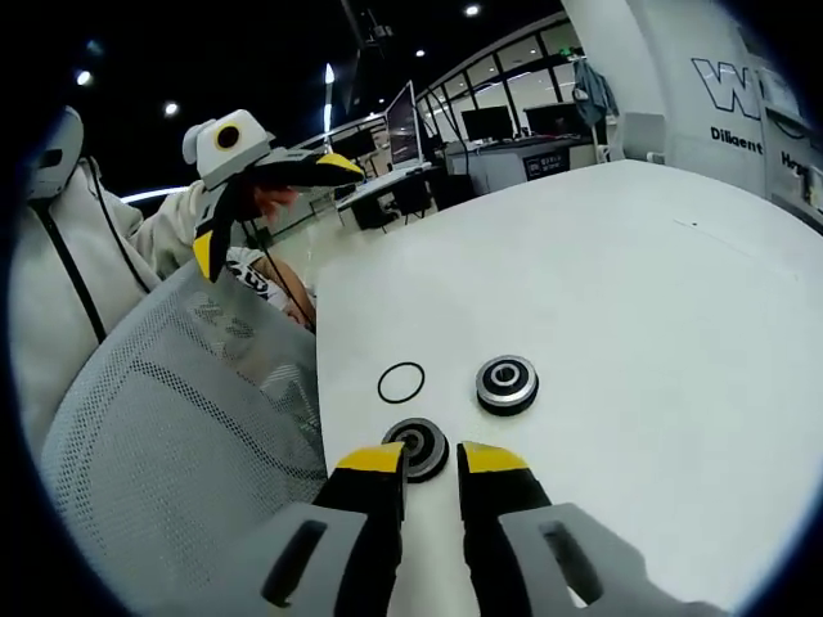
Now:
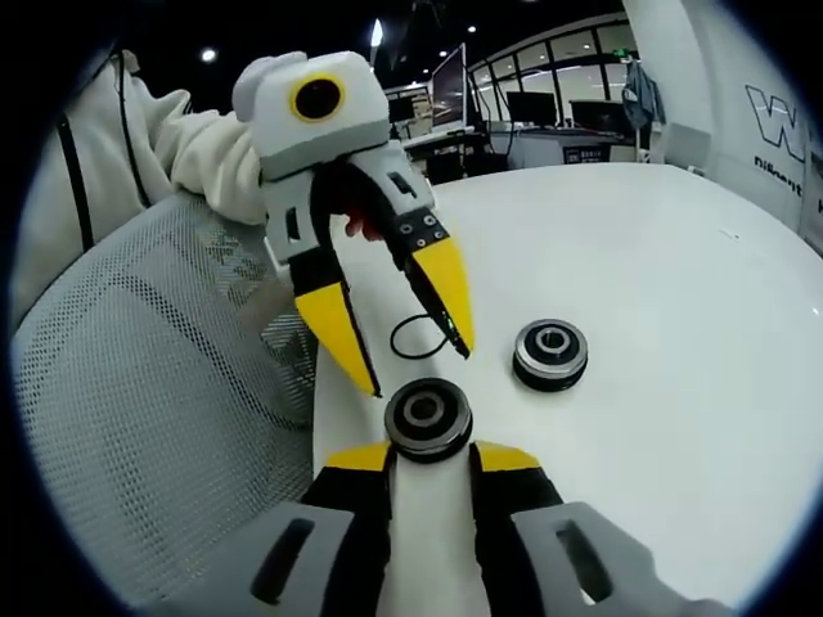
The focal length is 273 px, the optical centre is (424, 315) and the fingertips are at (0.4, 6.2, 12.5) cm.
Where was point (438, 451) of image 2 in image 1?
[422, 474]
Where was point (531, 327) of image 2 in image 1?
[488, 365]
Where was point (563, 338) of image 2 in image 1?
[514, 371]
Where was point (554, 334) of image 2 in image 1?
[506, 369]
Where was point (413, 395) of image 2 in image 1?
[400, 433]
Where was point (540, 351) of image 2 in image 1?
[496, 386]
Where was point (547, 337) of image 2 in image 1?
[500, 373]
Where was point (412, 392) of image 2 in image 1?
[399, 431]
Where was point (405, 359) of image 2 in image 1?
[391, 403]
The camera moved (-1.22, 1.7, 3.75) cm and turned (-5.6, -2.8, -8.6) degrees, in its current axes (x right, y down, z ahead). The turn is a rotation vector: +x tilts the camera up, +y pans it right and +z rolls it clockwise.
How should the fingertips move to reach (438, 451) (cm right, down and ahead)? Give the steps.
Same point in image 1: (422, 474)
Lens distortion: too large to triangulate
Estimated depth ~ 10.8 cm
Right of the camera ~ 0.6 cm
Down from the camera ~ 5.9 cm
Offset = (right, down, depth) - fingertips = (0.6, 5.9, 10.8) - (0.4, 6.2, 12.5) = (0.2, -0.3, -1.7) cm
Is that point where the fingertips would close? yes
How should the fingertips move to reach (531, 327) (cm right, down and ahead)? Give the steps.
Same point in image 1: (488, 365)
Lens distortion: too large to triangulate
Estimated depth ~ 14.8 cm
Right of the camera ~ 6.1 cm
Down from the camera ~ 0.7 cm
Offset = (right, down, depth) - fingertips = (6.1, 0.7, 14.8) - (0.4, 6.2, 12.5) = (5.7, -5.5, 2.3) cm
Is that point where the fingertips would close? no
